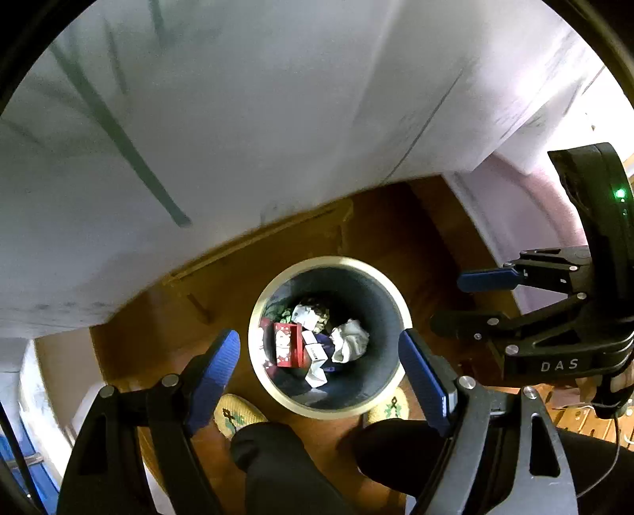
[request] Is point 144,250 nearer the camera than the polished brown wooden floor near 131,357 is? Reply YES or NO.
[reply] YES
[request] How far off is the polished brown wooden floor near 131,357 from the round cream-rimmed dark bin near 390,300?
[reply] The direct distance between the round cream-rimmed dark bin near 390,300 and the polished brown wooden floor near 131,357 works out to 62.2 centimetres.
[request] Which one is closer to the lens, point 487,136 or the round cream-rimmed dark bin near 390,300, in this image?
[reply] Looking at point 487,136 and the round cream-rimmed dark bin near 390,300, what sits nearer the lens is point 487,136.
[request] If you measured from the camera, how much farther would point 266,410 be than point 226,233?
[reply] Behind point 226,233, at a greater camera distance, sits point 266,410, by 38.2 centimetres.
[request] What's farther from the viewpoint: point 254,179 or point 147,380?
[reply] For point 254,179 versus point 147,380, the deeper object is point 147,380.
